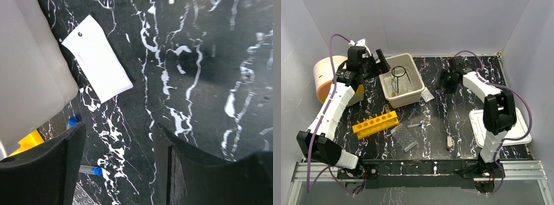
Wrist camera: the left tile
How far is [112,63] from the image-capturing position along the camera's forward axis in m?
0.224

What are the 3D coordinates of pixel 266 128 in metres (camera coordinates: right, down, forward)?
(0.132, 0.026, 0.192)

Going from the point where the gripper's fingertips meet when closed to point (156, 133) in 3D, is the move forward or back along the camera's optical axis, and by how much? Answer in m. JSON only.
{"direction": "back", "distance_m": 0.023}

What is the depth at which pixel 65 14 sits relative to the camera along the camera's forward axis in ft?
0.751

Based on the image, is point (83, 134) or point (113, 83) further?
point (113, 83)

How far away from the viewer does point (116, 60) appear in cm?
22.1

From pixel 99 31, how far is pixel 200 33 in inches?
4.45

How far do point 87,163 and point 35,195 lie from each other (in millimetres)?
292

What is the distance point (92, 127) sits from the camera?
11.58 inches

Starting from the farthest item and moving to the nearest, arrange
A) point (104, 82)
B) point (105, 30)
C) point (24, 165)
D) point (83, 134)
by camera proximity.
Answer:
point (104, 82) → point (105, 30) → point (83, 134) → point (24, 165)

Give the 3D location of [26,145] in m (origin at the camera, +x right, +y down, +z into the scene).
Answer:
(-0.225, 0.086, 0.363)

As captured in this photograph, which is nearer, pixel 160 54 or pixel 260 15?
pixel 260 15

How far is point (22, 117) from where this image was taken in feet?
0.565

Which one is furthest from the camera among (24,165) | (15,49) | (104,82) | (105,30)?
(104,82)

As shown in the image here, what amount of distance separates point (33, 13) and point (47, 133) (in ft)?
0.733

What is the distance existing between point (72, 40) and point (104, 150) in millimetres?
176

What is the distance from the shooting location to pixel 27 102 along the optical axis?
180 millimetres

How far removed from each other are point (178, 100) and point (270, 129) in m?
0.096

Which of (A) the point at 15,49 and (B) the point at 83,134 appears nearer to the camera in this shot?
(B) the point at 83,134

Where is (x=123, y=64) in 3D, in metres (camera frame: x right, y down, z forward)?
(-0.016, -0.046, 0.226)

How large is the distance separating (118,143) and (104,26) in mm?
167

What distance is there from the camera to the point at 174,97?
21.8 centimetres

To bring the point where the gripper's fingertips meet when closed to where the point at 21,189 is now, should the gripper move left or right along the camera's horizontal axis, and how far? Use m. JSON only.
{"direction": "left", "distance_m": 0.021}

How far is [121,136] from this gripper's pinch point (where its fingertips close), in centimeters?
13.2

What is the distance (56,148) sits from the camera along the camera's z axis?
0.089 meters

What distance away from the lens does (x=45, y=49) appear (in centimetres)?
22.0

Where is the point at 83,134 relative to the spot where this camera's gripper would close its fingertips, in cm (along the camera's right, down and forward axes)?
(-2.5, 0.6, -1.0)
